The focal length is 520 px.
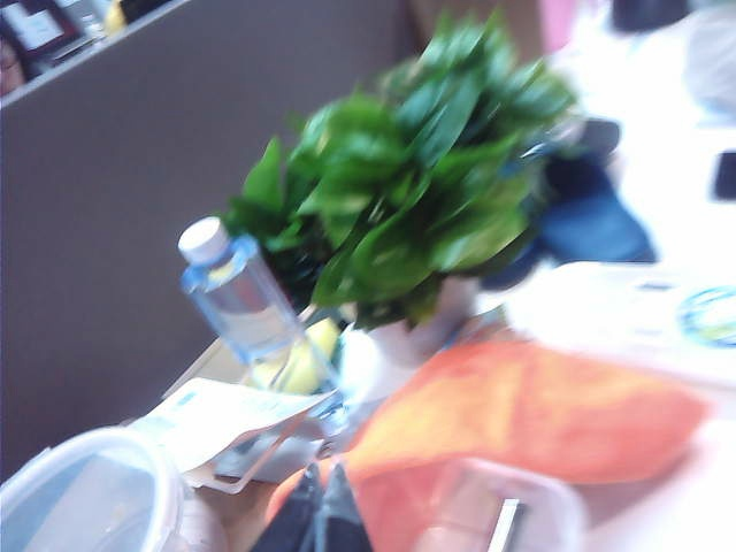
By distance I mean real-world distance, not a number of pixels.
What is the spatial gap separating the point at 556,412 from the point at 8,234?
1.468 feet

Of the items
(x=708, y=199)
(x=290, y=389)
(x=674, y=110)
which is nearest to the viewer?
(x=290, y=389)

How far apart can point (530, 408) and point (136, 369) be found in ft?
1.310

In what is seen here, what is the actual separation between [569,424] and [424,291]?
5.03 inches

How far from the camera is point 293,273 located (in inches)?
15.81

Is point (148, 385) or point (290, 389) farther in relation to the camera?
point (148, 385)

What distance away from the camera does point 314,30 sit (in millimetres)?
640

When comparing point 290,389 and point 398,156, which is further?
point 290,389

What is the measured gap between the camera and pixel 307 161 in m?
0.341

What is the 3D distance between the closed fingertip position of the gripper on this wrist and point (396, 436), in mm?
240

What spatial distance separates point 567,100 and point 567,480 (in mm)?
265

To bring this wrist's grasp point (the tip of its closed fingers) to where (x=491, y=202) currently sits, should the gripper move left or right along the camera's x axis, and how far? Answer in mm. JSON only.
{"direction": "right", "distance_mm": 79}

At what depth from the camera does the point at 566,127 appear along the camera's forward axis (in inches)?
22.77

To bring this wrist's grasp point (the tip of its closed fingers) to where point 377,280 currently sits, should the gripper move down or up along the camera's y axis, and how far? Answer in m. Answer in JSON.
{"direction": "up", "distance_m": 0.036}

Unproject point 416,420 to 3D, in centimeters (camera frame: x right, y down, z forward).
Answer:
(2.5, 9.2, 33.4)

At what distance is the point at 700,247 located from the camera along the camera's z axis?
49.9 centimetres

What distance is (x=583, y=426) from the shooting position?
1.120 feet

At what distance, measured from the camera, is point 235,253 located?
38.4cm

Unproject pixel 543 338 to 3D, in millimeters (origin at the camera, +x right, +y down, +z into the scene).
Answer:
(142, 53, 450)

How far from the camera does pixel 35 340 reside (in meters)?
0.460

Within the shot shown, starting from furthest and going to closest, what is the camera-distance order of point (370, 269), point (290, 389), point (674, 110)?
point (674, 110) → point (290, 389) → point (370, 269)

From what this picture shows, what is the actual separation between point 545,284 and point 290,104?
36.7 centimetres

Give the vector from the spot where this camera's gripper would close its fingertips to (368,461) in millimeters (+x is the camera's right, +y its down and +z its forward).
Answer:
(4, 74, 222)

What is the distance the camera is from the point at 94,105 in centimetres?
46.4

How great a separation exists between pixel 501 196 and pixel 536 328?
0.589 ft

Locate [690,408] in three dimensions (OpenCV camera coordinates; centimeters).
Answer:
(21.0, 8.8, 35.2)

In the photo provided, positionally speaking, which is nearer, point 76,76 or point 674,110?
point 76,76
